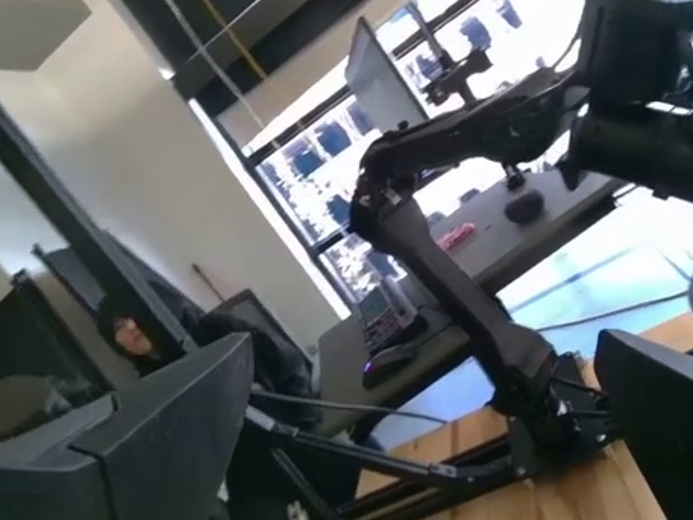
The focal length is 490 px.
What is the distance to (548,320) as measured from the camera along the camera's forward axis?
2621mm

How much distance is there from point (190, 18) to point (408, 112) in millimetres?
3040

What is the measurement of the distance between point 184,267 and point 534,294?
241.6 centimetres

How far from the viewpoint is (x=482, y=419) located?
779 millimetres

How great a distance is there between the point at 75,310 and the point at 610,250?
3.025m

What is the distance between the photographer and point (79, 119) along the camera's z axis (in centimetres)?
340.2

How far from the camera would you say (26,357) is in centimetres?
255.8

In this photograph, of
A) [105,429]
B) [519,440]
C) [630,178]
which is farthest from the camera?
[519,440]

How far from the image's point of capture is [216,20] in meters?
3.400

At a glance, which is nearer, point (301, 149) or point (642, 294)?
point (642, 294)

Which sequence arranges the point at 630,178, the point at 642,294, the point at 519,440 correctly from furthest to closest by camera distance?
the point at 642,294, the point at 519,440, the point at 630,178

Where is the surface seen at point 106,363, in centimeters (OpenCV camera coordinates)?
(-127.4, 55.2, 271.4)

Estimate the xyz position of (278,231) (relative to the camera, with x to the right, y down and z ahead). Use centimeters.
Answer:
(-49.1, -21.1, 365.4)

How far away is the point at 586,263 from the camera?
2899 millimetres

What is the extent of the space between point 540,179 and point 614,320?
1427 millimetres

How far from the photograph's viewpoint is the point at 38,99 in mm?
3320

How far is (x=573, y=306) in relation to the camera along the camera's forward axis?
2.571m

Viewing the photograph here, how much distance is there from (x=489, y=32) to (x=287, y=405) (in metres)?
3.384

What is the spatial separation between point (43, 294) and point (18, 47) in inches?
61.07

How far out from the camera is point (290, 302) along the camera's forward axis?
12.030ft

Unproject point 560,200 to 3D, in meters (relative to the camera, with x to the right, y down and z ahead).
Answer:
(0.443, -0.123, 0.981)

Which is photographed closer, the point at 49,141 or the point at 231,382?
the point at 231,382

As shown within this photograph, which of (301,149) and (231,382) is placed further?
(301,149)
